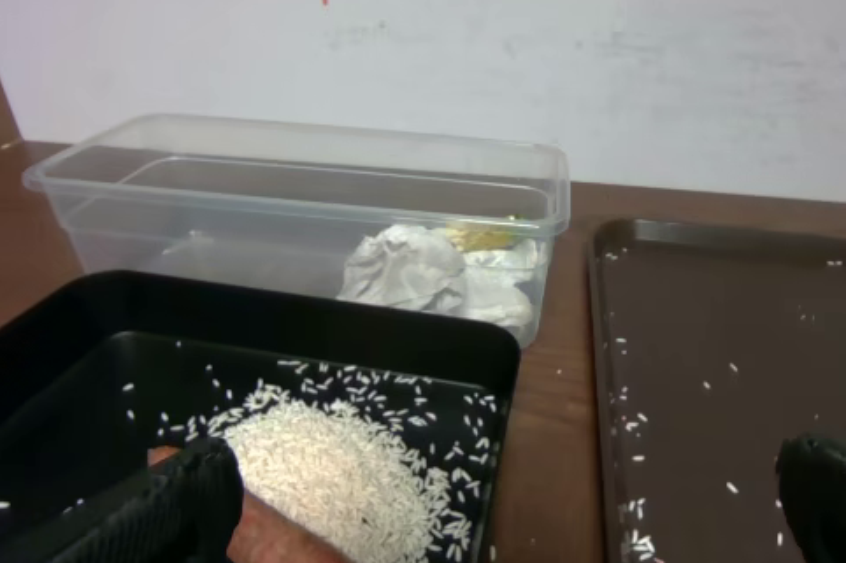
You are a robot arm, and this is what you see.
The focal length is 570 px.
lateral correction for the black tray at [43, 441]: 233mm to the left
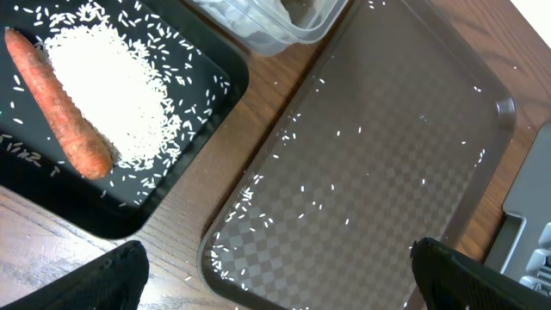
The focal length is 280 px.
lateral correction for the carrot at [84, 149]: 152mm to the left
